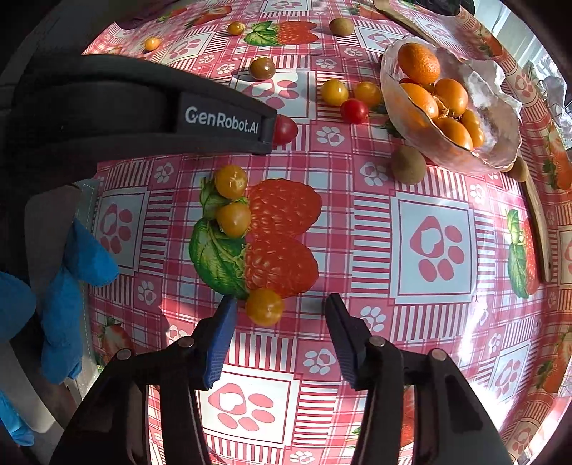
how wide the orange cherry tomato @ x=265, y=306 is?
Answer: 0.8 inches.
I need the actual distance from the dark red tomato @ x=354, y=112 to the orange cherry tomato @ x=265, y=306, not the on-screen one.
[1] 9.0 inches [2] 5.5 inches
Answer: [2] 5.5 inches
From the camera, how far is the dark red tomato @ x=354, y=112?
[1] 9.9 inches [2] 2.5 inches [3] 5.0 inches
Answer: [3] 5.0 inches
